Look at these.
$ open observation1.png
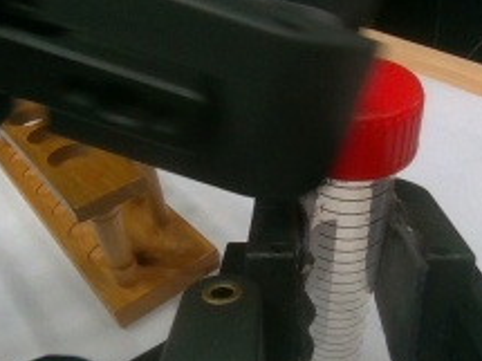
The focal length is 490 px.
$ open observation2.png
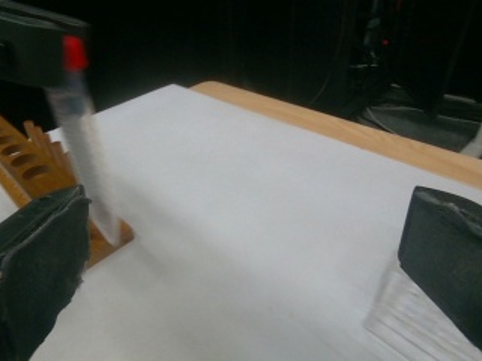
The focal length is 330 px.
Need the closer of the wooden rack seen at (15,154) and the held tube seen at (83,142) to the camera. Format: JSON {"value": "held tube"}
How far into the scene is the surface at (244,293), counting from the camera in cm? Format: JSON {"value_cm": 26.0}
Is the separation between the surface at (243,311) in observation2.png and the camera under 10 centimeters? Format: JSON {"value": false}
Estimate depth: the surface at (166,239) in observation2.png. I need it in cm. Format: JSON {"value_cm": 30.8}
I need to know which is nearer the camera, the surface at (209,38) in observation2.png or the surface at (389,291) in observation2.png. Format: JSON {"value": "surface at (389,291) in observation2.png"}
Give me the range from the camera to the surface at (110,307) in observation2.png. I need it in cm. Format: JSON {"value_cm": 25.0}
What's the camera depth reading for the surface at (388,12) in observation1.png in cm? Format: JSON {"value_cm": 152.9}
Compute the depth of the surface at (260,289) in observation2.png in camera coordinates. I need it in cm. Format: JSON {"value_cm": 26.2}
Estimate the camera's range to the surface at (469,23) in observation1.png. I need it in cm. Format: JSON {"value_cm": 141.7}
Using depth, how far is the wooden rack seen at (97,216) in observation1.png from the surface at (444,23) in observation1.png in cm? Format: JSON {"value_cm": 149.5}
